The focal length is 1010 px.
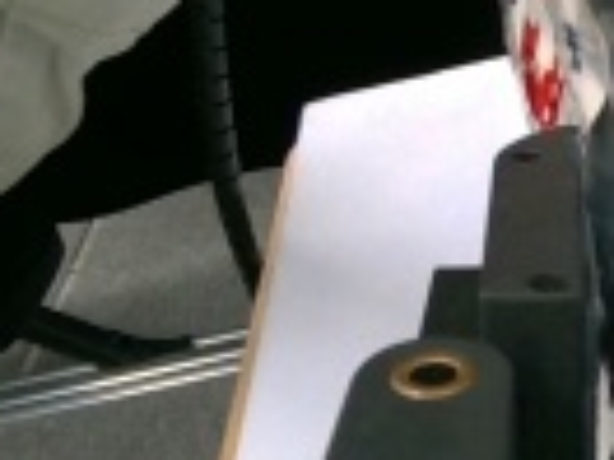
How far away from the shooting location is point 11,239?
0.470m

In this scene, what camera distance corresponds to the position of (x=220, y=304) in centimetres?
170.8

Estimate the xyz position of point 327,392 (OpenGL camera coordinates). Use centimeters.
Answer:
(0.8, -5.0, -32.9)

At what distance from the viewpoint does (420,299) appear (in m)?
0.348

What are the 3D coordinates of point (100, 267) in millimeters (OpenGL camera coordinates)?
(-342, -59, -1927)

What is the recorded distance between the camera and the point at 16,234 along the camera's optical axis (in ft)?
1.548

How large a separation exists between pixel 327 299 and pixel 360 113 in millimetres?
125

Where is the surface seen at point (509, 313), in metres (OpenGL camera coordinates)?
(0.015, -0.006, -0.077)

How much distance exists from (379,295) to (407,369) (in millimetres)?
285

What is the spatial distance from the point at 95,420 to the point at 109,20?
1215 mm

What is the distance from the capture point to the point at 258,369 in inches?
13.80

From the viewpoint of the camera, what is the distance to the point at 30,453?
147.4 cm

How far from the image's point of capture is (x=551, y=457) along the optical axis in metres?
0.078

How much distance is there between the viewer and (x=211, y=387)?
144.5 centimetres

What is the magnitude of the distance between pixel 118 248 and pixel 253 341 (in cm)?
162.1

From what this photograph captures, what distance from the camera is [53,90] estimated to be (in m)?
0.343
